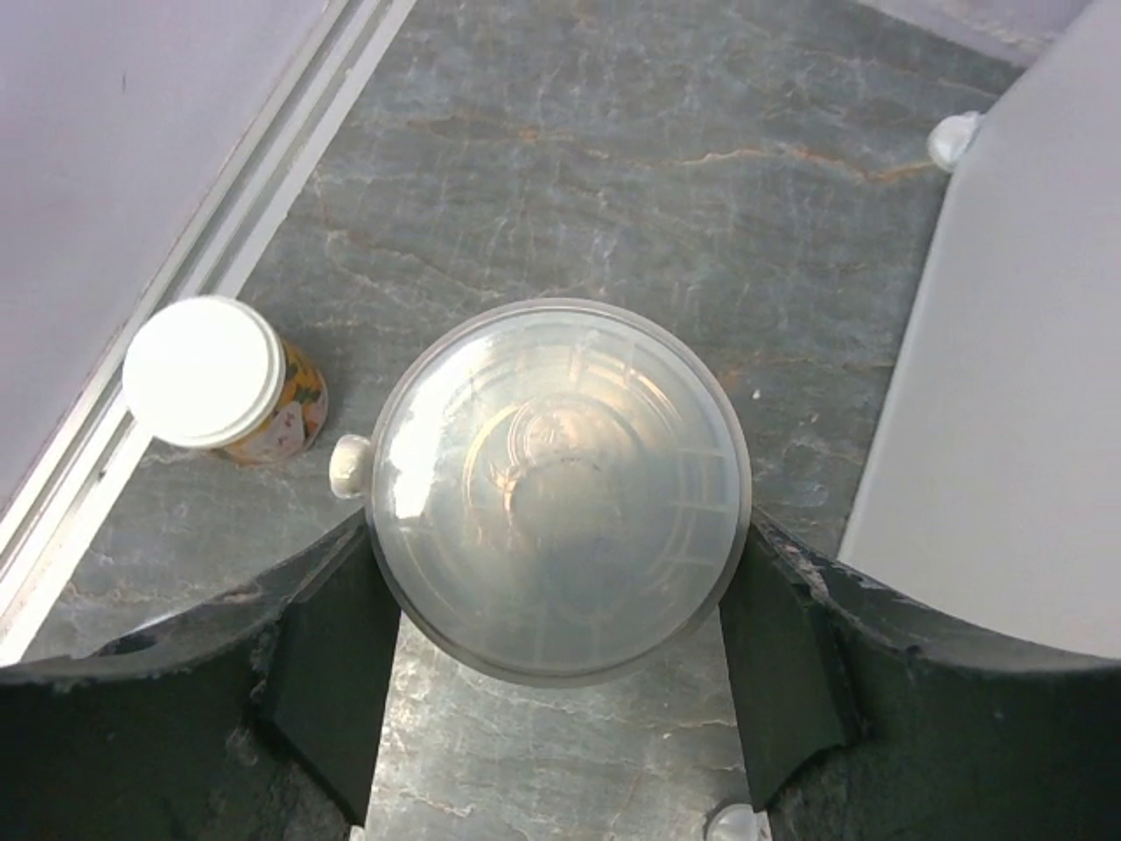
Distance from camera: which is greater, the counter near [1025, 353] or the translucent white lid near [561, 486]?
The counter.
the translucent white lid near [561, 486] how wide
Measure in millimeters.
67 millimeters.
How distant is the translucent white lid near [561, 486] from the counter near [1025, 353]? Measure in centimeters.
22.0 centimeters.
